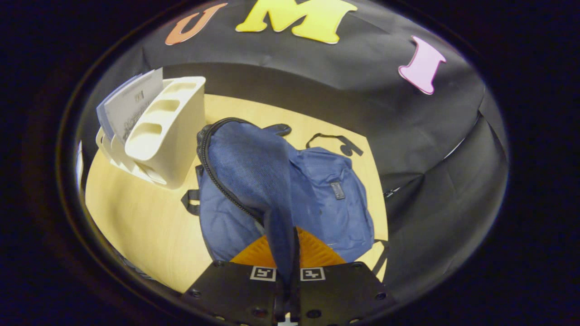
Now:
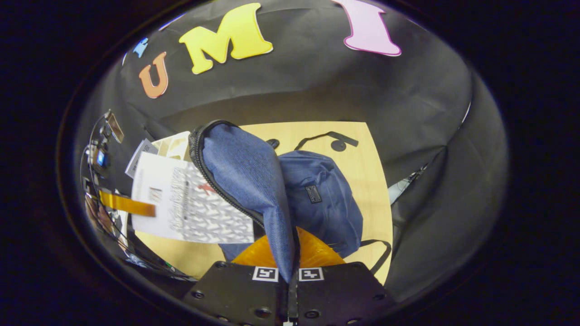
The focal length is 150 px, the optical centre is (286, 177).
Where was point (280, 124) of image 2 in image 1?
[291, 112]
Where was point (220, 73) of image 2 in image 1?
[265, 39]
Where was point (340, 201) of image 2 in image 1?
[359, 200]
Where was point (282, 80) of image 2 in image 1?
[325, 72]
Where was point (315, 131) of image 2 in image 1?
[325, 130]
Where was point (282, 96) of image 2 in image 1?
[314, 86]
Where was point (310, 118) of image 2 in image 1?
[323, 117]
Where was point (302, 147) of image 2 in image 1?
[313, 142]
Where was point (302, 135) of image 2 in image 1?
[314, 130]
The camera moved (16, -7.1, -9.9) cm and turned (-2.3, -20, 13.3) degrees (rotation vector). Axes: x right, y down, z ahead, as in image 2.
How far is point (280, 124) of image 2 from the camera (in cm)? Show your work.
Match in image 1: (291, 112)
Lens distortion: too large to triangulate
Estimated depth ≈ 60.8 cm
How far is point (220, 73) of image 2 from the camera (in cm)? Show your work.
Match in image 1: (265, 39)
Lens distortion: too large to triangulate
Estimated depth ≈ 37.0 cm
